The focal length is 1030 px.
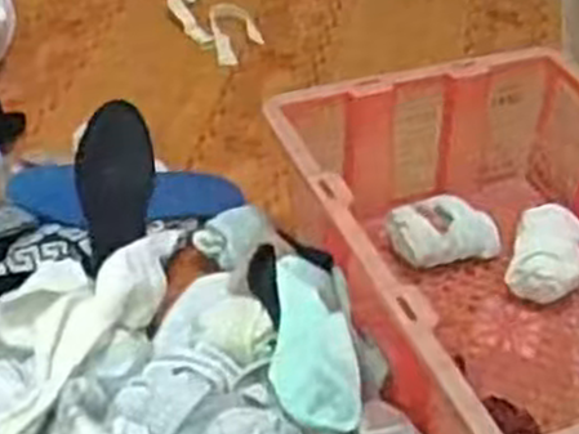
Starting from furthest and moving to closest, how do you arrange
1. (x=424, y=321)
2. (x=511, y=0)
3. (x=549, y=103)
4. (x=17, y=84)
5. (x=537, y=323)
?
(x=511, y=0) → (x=17, y=84) → (x=549, y=103) → (x=537, y=323) → (x=424, y=321)

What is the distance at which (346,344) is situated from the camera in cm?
85.7

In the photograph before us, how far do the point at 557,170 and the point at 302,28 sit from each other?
1.430ft

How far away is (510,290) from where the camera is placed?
100.1 cm

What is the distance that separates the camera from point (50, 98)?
125.8cm

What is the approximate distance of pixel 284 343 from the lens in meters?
0.873

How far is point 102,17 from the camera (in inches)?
54.17

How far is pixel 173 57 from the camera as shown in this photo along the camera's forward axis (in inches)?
51.76

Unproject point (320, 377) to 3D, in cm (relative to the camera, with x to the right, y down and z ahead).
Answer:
(2.5, 12.8, 83.2)

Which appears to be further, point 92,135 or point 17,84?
point 17,84

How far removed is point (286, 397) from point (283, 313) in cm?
8.9

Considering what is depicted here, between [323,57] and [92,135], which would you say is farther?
[323,57]

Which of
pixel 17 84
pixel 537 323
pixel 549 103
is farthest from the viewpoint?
pixel 17 84

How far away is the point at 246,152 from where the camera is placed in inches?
46.56

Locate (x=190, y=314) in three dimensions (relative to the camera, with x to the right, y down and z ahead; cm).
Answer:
(-8.9, 8.8, 94.2)

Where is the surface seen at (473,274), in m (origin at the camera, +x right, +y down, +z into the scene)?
(0.184, 0.058, 1.021)

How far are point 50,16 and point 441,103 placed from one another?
595 mm

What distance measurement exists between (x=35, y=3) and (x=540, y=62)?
71.3 cm

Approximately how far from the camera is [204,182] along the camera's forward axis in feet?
3.544

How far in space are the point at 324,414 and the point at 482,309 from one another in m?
0.238

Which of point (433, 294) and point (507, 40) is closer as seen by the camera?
point (433, 294)

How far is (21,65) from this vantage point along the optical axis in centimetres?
131.0

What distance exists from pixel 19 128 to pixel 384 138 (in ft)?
1.332
